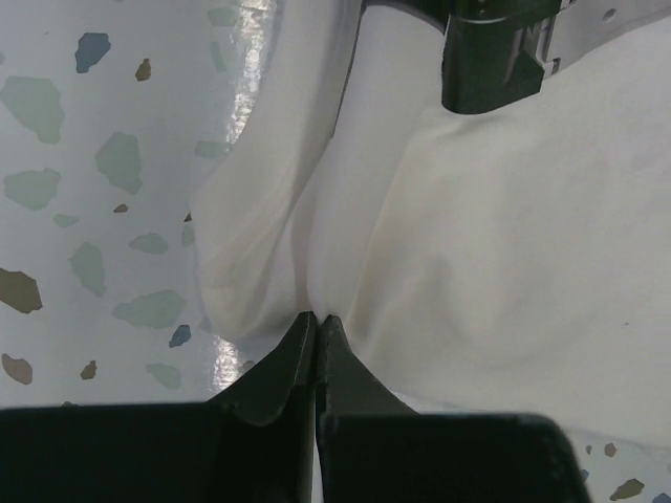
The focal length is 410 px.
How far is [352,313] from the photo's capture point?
6.67 inches

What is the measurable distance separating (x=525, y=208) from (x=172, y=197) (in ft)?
0.46

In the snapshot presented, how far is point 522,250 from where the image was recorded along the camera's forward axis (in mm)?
172

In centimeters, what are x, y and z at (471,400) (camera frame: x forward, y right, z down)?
(18.3, 5.8, 6.6)

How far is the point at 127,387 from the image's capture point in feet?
0.54

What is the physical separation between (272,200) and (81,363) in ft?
0.33

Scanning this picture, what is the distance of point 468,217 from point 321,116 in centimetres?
7.1

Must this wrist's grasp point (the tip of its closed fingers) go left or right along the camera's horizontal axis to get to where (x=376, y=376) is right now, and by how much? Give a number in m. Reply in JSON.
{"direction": "right", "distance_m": 0.023}

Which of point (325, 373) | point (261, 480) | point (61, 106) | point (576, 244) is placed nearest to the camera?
point (261, 480)

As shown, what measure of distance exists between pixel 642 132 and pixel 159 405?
201 millimetres

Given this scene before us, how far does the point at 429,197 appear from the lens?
16.3 centimetres

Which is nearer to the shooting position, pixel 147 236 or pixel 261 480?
pixel 261 480

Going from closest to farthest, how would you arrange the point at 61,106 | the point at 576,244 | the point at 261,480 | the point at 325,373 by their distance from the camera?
1. the point at 261,480
2. the point at 325,373
3. the point at 61,106
4. the point at 576,244

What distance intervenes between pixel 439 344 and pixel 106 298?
13.6 centimetres

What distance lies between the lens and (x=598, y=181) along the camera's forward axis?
16.9 cm

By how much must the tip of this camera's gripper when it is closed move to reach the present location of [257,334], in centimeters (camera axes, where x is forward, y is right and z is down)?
(1.9, -2.7, 0.8)

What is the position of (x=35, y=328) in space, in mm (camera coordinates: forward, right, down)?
(154, -118, 28)

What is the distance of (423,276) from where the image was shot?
0.17 metres

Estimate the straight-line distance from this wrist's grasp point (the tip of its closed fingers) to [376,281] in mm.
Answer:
33

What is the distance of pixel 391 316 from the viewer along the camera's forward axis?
0.17 meters

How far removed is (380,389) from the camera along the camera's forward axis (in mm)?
83

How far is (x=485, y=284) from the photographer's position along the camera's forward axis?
17.2 cm

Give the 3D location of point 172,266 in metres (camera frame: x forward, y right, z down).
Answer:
(0.158, -0.066, 0.005)

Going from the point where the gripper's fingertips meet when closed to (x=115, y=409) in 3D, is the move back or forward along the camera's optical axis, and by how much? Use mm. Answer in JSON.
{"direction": "back", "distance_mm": 114}

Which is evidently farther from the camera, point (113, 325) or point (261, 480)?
point (113, 325)

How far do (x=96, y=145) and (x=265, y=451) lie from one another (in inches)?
5.60

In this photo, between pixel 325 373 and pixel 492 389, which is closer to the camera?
pixel 325 373
